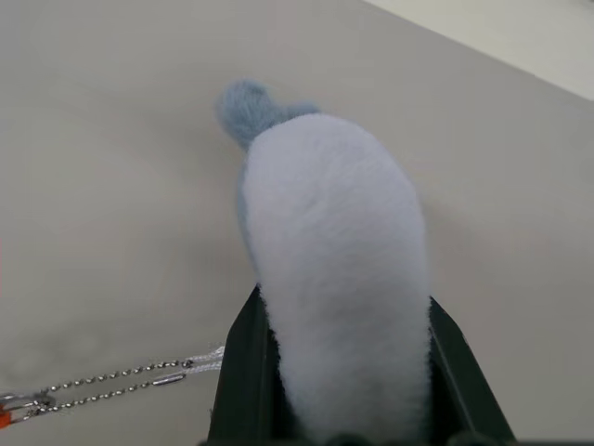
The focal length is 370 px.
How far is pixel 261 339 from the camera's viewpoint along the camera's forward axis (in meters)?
0.067

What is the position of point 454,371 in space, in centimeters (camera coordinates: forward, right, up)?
(6.4, 2.8, -2.6)

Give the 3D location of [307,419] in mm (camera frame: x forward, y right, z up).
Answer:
(61, 3, -33)

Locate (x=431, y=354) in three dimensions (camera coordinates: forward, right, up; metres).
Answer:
(0.066, 0.025, -0.024)

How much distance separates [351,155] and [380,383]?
0.132ft

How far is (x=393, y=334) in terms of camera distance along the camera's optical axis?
61mm

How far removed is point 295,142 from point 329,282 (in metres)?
0.028

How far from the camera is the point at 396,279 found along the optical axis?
0.062 meters

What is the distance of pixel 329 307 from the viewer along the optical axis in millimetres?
61

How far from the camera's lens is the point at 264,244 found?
0.222ft

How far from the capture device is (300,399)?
6.2 centimetres

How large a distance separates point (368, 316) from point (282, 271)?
1.6 cm

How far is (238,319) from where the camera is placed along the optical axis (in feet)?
0.242

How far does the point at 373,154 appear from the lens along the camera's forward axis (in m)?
0.071

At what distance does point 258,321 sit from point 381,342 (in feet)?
0.079

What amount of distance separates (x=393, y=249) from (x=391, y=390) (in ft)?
0.077

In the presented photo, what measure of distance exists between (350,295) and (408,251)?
13mm

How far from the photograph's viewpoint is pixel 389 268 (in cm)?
6.2
